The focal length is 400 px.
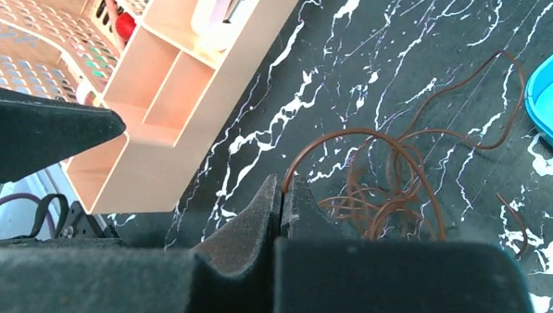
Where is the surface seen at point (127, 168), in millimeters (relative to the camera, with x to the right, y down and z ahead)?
(-127, 9, 353)

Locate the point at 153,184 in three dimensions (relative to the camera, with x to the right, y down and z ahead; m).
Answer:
(-0.114, 0.026, 0.387)

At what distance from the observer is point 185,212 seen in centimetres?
41.9

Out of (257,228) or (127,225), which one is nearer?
(257,228)

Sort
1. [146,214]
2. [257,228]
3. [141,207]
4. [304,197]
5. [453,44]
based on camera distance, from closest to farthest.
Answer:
1. [257,228]
2. [304,197]
3. [453,44]
4. [141,207]
5. [146,214]

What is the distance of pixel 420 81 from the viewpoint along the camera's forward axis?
0.925ft

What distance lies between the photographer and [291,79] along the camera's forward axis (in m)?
0.353

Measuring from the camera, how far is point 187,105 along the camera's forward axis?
384 mm

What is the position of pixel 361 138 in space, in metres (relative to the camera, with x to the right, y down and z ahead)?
(0.066, -0.014, 0.307)

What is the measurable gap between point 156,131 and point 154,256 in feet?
1.146

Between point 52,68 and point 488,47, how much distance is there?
55.7 cm

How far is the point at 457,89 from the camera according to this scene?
0.266m

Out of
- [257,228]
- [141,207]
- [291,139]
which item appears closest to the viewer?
[257,228]

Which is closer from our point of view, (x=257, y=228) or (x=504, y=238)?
(x=257, y=228)

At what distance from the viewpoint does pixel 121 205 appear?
14.89 inches

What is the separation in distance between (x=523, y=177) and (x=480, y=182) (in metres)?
0.026

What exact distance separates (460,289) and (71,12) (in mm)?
631

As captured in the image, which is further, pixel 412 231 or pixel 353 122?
pixel 353 122

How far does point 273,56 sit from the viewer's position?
14.49 inches

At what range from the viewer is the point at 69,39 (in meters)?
0.461

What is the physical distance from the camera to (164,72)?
0.383 m

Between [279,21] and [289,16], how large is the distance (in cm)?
1.2

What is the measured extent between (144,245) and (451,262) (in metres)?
0.457
